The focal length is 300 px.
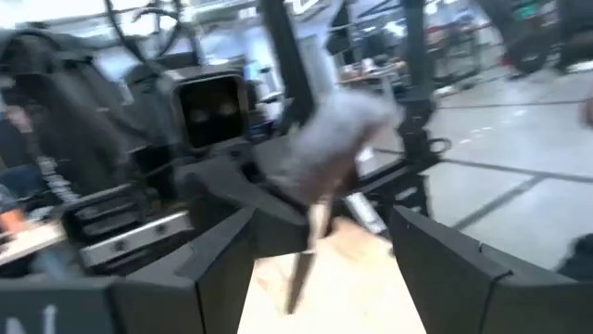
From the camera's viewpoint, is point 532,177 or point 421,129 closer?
point 421,129

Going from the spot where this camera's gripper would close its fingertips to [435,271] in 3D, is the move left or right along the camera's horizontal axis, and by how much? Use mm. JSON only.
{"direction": "right", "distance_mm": 26}

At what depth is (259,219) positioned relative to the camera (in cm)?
13.3

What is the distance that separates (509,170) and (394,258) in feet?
7.403

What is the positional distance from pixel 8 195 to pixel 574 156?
3.888 metres

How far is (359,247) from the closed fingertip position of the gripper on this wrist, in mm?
375

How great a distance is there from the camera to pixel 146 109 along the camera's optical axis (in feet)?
0.769

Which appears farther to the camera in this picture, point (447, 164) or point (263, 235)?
point (447, 164)

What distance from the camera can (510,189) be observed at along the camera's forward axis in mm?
1936

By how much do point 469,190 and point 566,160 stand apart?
69.5 cm

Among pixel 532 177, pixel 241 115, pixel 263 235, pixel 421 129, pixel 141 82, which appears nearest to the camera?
pixel 263 235

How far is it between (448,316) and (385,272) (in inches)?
13.41

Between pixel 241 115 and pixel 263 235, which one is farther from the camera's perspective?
pixel 241 115

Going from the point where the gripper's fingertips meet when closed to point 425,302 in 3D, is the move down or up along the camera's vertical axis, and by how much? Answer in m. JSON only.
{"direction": "down", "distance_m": 0.018}

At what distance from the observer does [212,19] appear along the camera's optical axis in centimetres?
416.1

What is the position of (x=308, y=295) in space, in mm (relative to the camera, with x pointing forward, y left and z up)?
(393, -12, -165)

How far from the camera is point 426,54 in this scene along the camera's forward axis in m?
0.593

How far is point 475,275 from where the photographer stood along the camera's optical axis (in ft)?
0.206

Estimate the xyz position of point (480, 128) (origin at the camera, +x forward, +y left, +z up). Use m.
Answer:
(3.115, -1.897, 0.431)

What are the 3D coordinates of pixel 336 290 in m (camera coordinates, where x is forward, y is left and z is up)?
(0.385, -0.049, -0.156)

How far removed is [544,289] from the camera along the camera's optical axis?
0.165 feet

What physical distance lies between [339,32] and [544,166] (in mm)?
3076

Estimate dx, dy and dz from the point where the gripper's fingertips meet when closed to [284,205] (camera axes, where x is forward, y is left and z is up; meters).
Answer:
(0.027, 0.016, 0.003)

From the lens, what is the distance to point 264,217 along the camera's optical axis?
13.1 centimetres

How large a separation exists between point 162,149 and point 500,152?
284.4cm

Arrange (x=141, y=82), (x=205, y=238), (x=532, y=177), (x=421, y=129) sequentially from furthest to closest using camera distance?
(x=532, y=177), (x=421, y=129), (x=141, y=82), (x=205, y=238)

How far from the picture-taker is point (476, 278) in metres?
0.062
